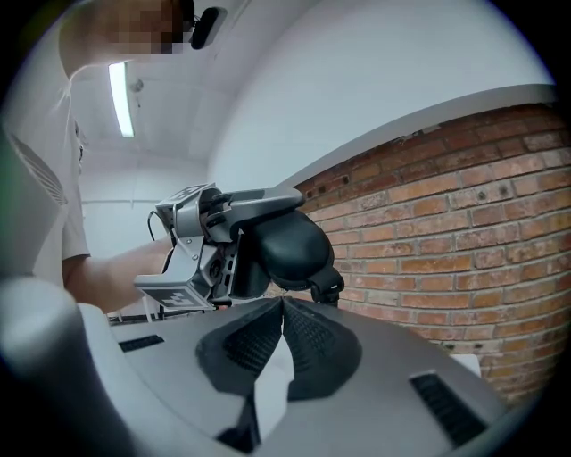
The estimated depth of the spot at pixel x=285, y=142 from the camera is 56.9 cm.
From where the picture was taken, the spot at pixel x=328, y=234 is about 58.2 cm away.
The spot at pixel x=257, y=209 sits 13.0 cm from the camera.
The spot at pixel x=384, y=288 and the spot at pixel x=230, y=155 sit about 156.2 cm from each other.
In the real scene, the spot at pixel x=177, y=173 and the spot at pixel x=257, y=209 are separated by 307.7 cm, point to point.
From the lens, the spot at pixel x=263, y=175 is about 72.1 cm away.
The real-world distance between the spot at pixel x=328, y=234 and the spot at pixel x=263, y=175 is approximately 47.6 cm.
